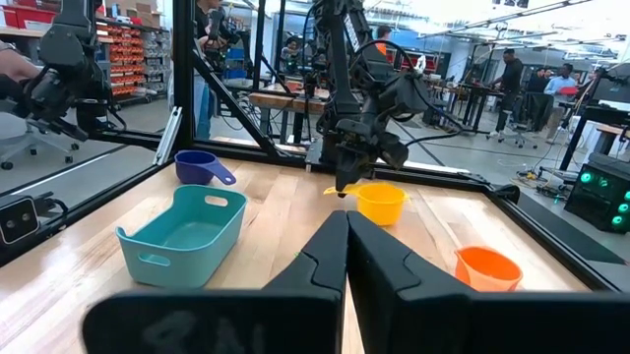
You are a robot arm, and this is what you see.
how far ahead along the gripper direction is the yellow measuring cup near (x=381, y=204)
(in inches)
14.6

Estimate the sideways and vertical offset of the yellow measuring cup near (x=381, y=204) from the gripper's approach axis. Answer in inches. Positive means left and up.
[-3.9, -6.6]

